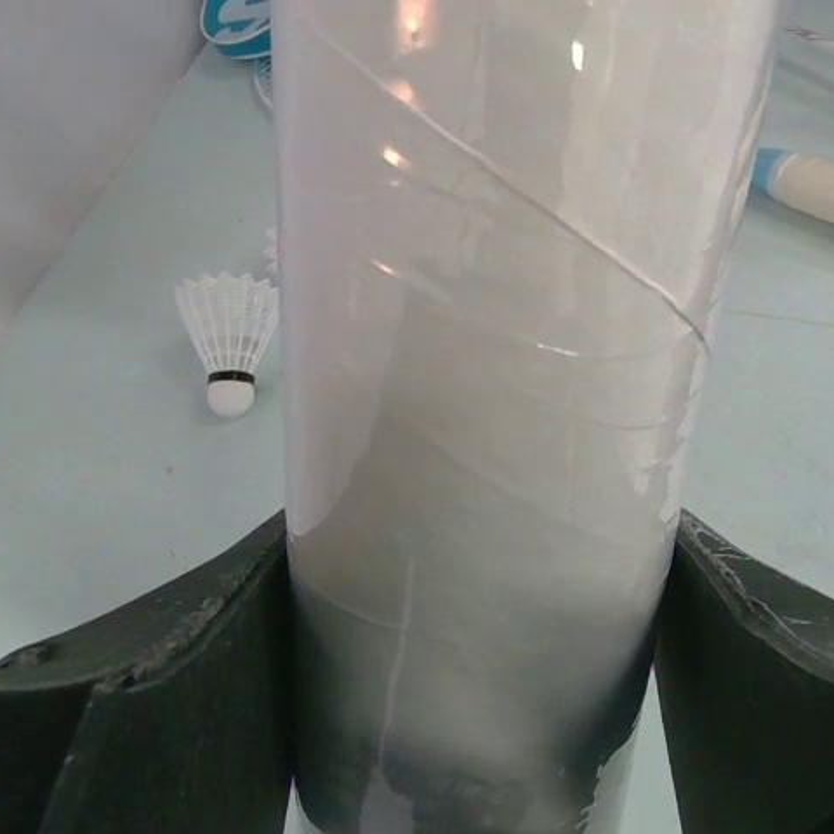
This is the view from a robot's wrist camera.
Where is the white tube @ (518, 138) left-right relative to the gripper fingers, and how far? Reply in plain English.

About 0.004 metres right, I think.

What distance along the pointing axis separates the jaws from the white shuttlecock @ (226, 304)? Reply in plain English.

0.246 metres forward.

L/R offset to the white shuttlecock @ (226, 304) from the tips? Reply in plain English.

Close to 0.156 metres left.

